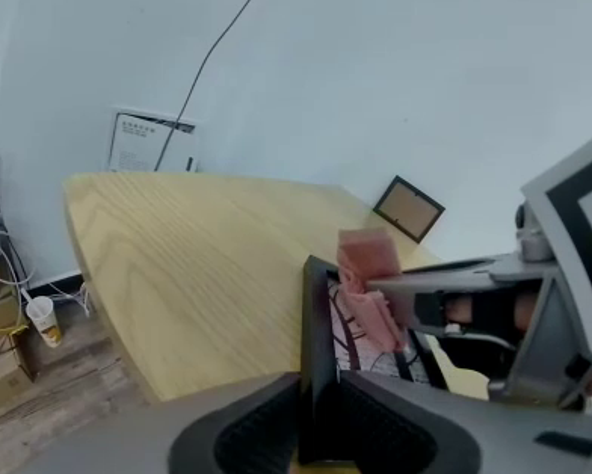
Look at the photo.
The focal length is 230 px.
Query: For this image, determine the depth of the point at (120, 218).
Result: 6 inches.
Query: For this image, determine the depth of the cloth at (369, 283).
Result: 6 inches.
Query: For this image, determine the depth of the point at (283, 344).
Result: 5 inches.
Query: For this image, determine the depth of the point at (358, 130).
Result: 23 inches.
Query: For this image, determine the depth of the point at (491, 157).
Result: 16 inches.
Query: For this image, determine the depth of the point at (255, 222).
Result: 9 inches.
